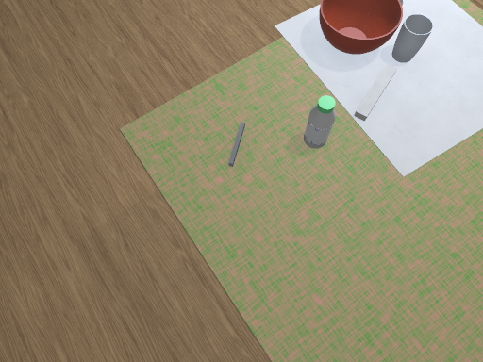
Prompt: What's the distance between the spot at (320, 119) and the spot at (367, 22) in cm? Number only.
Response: 35.9

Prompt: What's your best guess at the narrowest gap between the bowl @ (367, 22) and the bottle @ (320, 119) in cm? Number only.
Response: 17.1

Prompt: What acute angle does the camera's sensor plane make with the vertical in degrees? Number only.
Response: 67

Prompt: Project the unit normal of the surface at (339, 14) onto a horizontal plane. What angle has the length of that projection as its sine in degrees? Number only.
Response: 50

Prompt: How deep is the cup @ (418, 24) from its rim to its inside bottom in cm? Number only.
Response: 8.6

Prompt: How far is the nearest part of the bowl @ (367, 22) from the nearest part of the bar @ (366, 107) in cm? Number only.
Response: 4.0

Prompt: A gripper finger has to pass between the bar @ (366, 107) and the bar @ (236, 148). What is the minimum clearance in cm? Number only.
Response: 23.3

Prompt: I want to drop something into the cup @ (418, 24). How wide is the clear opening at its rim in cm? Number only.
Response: 5.5

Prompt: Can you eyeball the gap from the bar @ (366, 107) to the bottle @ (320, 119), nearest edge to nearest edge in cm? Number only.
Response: 7.8

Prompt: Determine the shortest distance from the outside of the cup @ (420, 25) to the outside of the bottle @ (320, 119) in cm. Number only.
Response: 25.2

